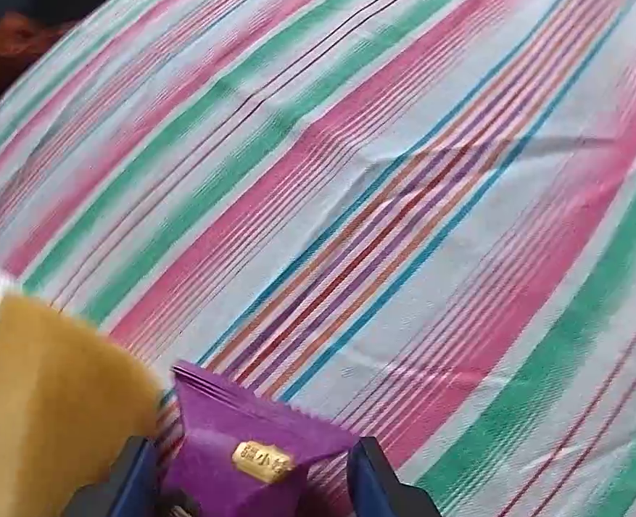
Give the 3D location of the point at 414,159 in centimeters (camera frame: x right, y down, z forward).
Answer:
(3.7, -3.7, 16.3)

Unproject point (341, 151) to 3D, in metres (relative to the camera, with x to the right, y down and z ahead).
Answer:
(0.010, -0.042, 0.172)

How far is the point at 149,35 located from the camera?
0.820 ft

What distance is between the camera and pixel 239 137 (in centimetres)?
18.9

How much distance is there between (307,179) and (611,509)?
0.156 meters

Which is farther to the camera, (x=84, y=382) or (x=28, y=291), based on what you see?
(x=28, y=291)

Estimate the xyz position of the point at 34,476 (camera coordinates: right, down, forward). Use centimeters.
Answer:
(-7.2, 5.5, 8.7)

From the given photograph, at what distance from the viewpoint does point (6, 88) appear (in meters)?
0.289

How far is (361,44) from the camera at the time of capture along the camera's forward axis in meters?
0.200

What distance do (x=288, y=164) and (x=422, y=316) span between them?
3.18 inches

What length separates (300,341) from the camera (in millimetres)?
143

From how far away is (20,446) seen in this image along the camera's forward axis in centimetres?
8.8

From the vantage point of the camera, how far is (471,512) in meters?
0.107

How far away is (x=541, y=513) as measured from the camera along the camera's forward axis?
0.102 metres

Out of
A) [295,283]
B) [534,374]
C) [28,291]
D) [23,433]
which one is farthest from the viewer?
[28,291]

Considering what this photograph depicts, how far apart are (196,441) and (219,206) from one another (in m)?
0.100

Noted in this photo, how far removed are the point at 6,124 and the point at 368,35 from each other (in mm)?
250

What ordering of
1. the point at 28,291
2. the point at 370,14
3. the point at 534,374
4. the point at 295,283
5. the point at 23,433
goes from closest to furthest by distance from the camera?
the point at 23,433 → the point at 534,374 → the point at 295,283 → the point at 28,291 → the point at 370,14

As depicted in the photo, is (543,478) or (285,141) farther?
(285,141)

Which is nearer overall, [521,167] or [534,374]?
[534,374]

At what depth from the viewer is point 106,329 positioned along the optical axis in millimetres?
162

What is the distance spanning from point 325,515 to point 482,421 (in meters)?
0.054

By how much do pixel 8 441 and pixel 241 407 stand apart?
0.065m
